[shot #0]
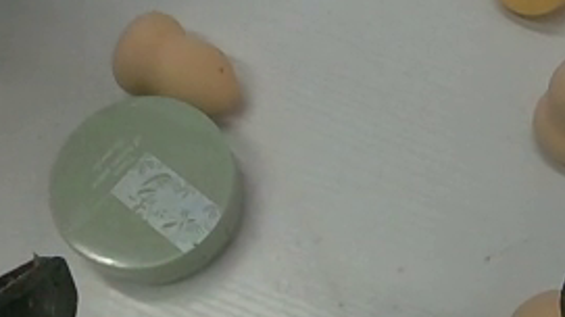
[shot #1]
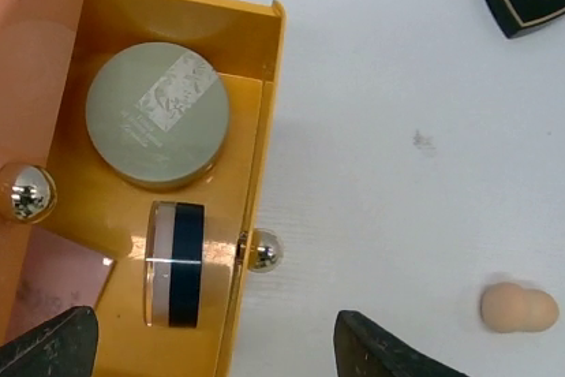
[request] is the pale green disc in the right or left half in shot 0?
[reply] left
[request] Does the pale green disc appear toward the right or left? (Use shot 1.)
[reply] left
